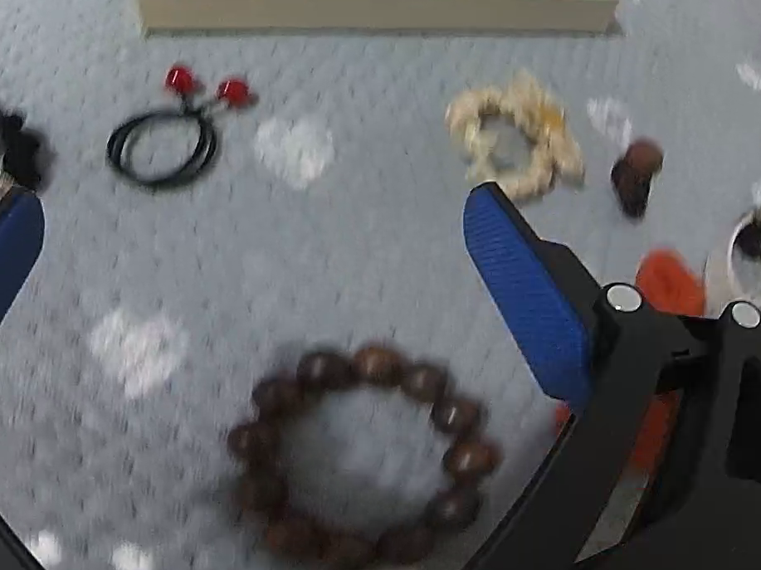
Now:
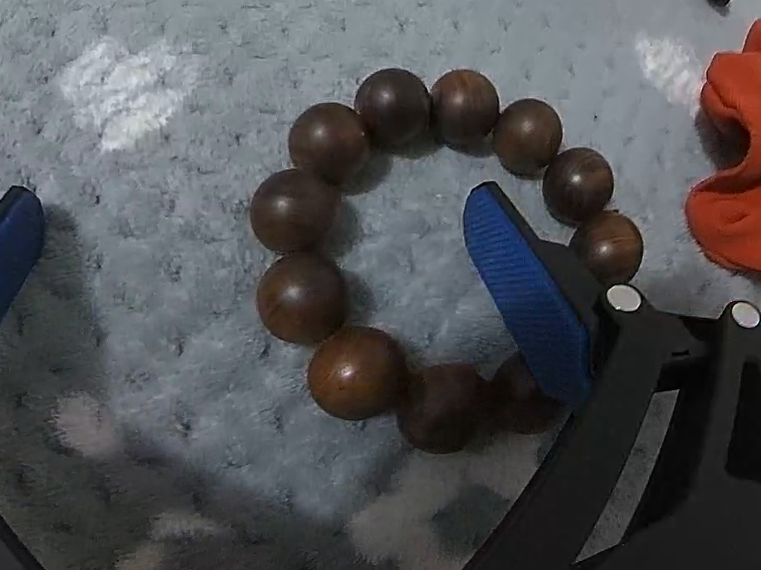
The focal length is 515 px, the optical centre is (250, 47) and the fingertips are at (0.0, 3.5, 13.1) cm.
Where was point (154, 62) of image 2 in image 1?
[157, 331]
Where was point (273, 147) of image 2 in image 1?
[241, 395]
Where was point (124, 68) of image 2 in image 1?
[135, 334]
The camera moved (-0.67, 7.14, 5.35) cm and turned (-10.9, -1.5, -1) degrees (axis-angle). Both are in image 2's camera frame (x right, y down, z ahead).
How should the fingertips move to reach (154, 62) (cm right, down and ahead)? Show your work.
Match in image 1: (157, 331)
Lens distortion: too large to triangulate
Estimated depth ≈ 14.3 cm
Right of the camera = (x - centre x) × depth / focal length = (154 - 250) × 14.3 / 515 = -2.7 cm
Down from the camera = (y - centre y) × depth / focal length = (62 - 47) × 14.3 / 515 = 0.4 cm
Offset = (right, down, depth) - fingertips = (-2.7, 0.4, 14.3) - (0.0, 3.5, 13.1) = (-2.7, -3.1, 1.2) cm
Is that point where the fingertips would close? no
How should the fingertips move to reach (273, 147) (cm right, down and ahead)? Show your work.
Match in image 1: (241, 395)
Lens distortion: too large to triangulate
Estimated depth ≈ 12.7 cm
Right of the camera = (x - centre x) × depth / focal length = (273 - 250) × 12.7 / 515 = 0.6 cm
Down from the camera = (y - centre y) × depth / focal length = (147 - 47) × 12.7 / 515 = 2.5 cm
Offset = (right, down, depth) - fingertips = (0.6, 2.5, 12.7) - (0.0, 3.5, 13.1) = (0.6, -1.0, -0.4) cm
Is that point where the fingertips would close? maybe
